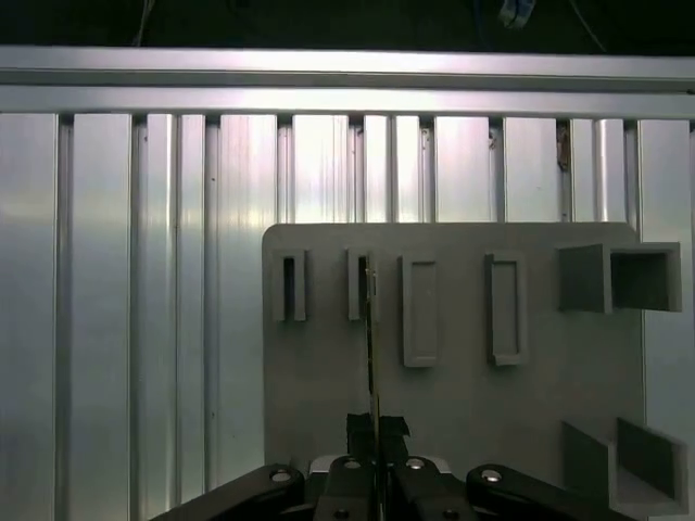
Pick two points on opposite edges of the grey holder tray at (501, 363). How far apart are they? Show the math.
Actual span ≈ 20.6 cm
Opposite edges: (264, 370), (642, 370)
Span in pixels = 642 − 264 = 378 px
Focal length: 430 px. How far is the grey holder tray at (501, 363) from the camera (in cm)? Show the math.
Distance from the camera = focal length × actual span / span in pixels = 430 × 20.6 / 378 = 23.4 cm
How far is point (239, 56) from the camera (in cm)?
23.6
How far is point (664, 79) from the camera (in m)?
0.246
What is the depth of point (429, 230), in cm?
23.0
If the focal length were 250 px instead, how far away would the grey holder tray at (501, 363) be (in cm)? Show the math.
Distance from the camera = focal length × actual span / span in pixels = 250 × 20.6 / 378 = 13.6 cm
